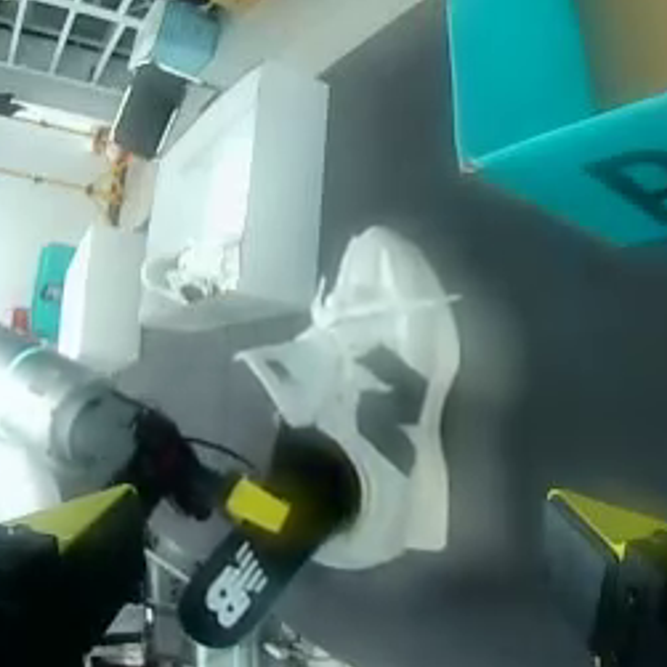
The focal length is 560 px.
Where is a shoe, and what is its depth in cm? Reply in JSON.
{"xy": [362, 376], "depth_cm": 42.9}
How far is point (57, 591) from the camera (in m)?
0.079
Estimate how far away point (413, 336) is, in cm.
44.1
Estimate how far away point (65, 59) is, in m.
4.225
